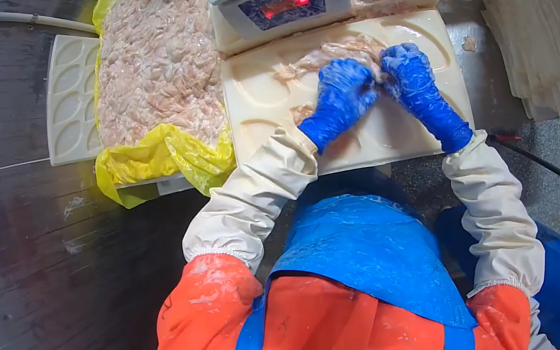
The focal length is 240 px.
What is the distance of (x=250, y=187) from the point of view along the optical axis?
0.363 m

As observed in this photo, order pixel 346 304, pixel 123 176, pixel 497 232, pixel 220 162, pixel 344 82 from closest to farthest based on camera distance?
pixel 346 304
pixel 497 232
pixel 344 82
pixel 220 162
pixel 123 176

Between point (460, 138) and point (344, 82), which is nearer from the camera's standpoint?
point (460, 138)

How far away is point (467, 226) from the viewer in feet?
0.974

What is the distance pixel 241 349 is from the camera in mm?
180

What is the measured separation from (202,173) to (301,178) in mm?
290

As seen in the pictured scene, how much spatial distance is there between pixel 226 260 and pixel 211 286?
2.04 inches

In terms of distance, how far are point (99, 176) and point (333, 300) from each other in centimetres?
81.3

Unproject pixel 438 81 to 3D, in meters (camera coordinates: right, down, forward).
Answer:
(0.288, -0.175, 0.355)

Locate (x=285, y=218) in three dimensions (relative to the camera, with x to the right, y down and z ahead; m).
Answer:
(0.015, 0.127, 0.715)

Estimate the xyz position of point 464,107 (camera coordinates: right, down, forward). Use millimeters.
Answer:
(341, -130, 346)

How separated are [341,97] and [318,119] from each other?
0.051 meters

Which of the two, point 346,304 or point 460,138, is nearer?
point 346,304

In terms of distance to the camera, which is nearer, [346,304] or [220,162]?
[346,304]

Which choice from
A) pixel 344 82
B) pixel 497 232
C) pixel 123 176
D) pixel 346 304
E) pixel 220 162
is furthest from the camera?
pixel 123 176

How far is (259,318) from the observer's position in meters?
0.216

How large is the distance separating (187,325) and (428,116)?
1.286 feet

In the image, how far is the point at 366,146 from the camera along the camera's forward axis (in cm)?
43.0

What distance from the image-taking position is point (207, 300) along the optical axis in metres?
0.222

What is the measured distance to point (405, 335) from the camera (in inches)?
5.81

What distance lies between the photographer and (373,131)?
0.426m

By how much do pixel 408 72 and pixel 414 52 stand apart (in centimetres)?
5.3

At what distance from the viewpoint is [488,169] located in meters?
0.239
